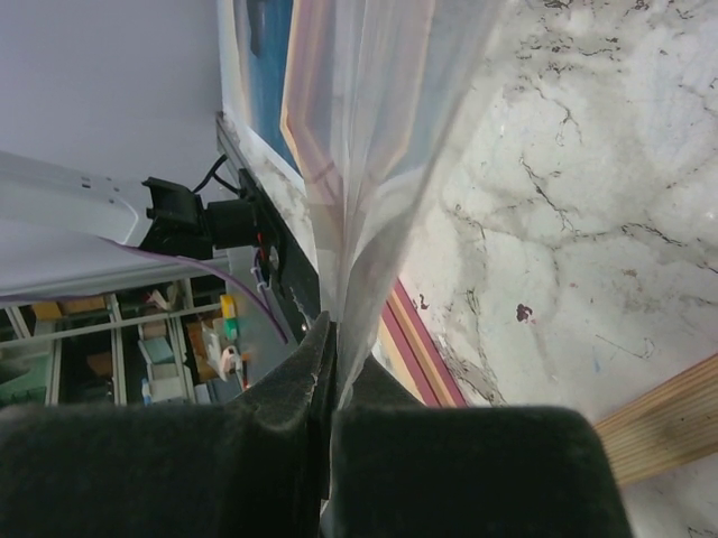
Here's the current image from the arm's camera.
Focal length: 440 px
The point at (543,275) and the point at (434,285) differ in depth, and the closer of them is the point at (543,275).
The point at (636,216) and the point at (147,57) differ in depth, and the closer of them is the point at (636,216).
The point at (635,288) and the point at (597,411) differ in depth, and the closer of them is the point at (635,288).
The point at (610,82) sits 137 mm from the camera.
The segment joining the point at (636,216) and the point at (434,285) has a length of 122 mm.
